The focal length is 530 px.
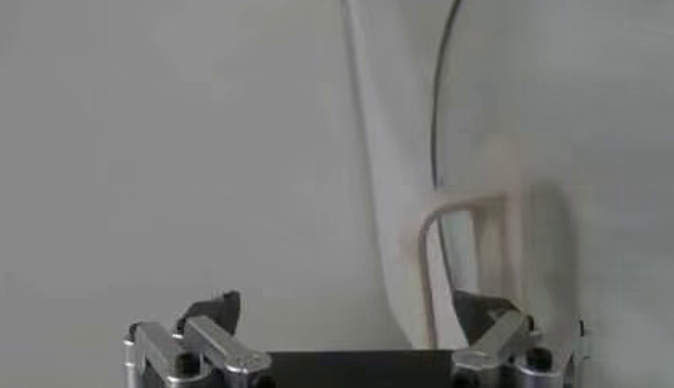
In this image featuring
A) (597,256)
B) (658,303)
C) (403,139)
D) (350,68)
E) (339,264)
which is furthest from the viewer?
(339,264)

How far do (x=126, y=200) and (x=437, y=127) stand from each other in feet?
1.160

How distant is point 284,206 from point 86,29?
0.887 feet

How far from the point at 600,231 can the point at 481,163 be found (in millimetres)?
102

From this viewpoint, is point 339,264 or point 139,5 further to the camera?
point 339,264

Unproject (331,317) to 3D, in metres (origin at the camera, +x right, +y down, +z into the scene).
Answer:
(-0.007, 0.148, 0.640)

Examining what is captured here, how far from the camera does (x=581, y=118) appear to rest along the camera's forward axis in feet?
0.694

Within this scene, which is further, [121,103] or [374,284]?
[374,284]

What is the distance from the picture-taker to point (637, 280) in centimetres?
19.8

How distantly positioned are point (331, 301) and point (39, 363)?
1.103ft

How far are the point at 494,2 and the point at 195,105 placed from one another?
362mm

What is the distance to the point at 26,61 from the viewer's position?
50.0 centimetres

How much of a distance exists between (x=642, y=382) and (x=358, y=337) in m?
0.467

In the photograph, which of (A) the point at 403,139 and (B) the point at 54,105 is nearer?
(A) the point at 403,139

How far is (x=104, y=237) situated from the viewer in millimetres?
561

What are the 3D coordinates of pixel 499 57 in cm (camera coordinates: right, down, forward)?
(8.1, -6.8, 26.4)

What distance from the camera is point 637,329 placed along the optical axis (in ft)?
0.668

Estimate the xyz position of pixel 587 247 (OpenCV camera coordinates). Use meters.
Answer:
(0.105, 0.022, 0.225)

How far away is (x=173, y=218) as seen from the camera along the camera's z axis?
570 millimetres

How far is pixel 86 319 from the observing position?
58.2cm

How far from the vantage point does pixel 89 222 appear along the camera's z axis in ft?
1.818

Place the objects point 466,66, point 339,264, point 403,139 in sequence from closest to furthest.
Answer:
point 466,66
point 403,139
point 339,264

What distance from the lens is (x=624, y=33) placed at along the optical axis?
179 millimetres
